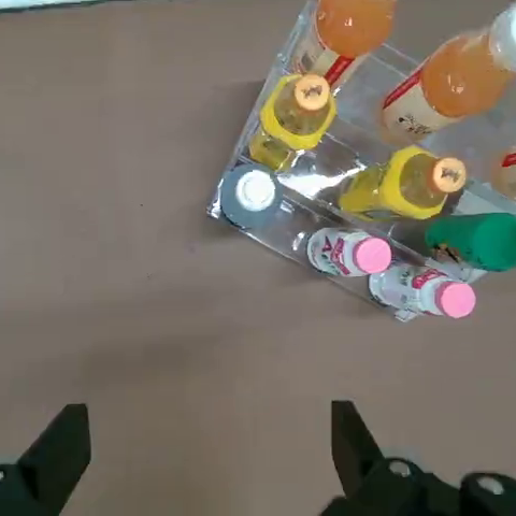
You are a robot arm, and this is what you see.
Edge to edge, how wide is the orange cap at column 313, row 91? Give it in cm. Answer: Somewhere near 3 cm.
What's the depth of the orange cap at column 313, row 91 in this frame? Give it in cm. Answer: It's roughly 33 cm from the lens.
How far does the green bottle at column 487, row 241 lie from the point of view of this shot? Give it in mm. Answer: Roughly 431 mm.
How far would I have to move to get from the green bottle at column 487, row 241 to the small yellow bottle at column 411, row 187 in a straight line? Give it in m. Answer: Roughly 0.13 m.
